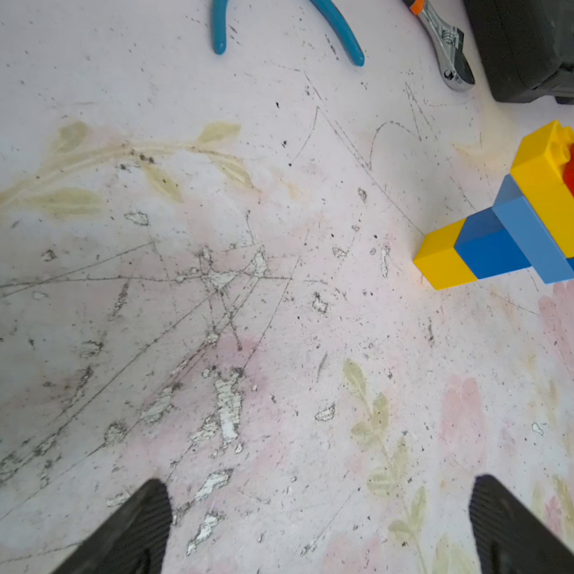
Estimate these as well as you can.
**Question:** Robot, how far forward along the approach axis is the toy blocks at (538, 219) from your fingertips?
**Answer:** 139 mm

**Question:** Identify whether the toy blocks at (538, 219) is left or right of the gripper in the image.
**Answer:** right

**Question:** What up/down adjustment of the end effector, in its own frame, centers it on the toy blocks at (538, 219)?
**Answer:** 30 mm up

